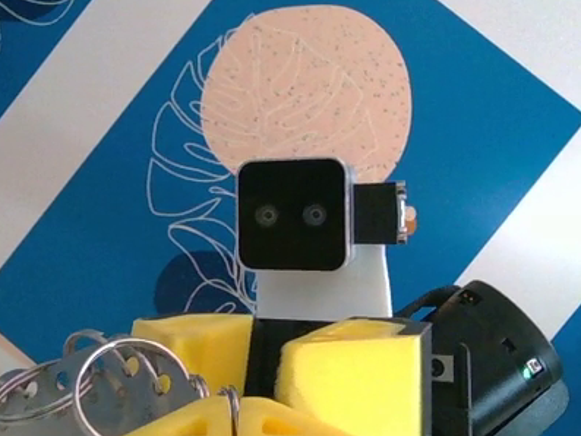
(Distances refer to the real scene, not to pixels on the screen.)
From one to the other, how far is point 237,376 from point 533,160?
58.7cm

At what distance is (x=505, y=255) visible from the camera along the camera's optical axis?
0.67m

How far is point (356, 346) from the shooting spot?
12.5 centimetres

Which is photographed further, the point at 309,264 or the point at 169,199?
the point at 169,199

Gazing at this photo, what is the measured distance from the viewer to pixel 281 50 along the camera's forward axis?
65.9cm

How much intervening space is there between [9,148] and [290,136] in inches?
12.97

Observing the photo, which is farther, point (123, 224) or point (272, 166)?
point (123, 224)

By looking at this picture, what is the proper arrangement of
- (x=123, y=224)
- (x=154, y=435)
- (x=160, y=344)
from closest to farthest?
(x=154, y=435)
(x=160, y=344)
(x=123, y=224)

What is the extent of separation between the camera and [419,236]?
66.9 centimetres

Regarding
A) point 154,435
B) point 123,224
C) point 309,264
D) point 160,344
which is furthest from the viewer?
point 123,224

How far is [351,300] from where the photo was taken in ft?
0.66

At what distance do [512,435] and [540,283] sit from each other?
1.416ft

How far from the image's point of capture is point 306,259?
0.21m

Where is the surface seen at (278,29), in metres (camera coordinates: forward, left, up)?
(0.659, 0.015, 0.215)

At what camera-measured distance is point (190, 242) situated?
0.66 metres

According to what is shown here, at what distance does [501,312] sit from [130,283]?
1.551 ft

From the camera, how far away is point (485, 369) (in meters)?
0.27

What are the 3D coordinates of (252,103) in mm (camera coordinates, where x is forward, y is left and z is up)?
(658, 45, 131)

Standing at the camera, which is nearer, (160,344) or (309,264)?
(160,344)

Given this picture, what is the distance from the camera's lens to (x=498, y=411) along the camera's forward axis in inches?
10.71

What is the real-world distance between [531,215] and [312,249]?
53.6 cm

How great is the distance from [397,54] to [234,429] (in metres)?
0.64

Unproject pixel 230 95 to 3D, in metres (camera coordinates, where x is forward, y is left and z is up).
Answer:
(0.657, 0.070, 0.140)
